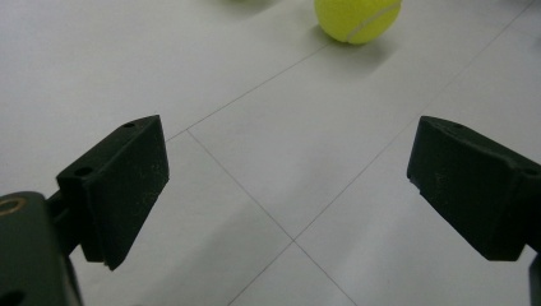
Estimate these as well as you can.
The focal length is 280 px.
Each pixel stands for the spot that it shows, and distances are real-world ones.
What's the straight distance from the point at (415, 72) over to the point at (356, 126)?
0.084 m
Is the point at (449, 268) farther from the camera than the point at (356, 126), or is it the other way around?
The point at (356, 126)
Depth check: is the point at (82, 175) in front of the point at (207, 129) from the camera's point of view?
Yep
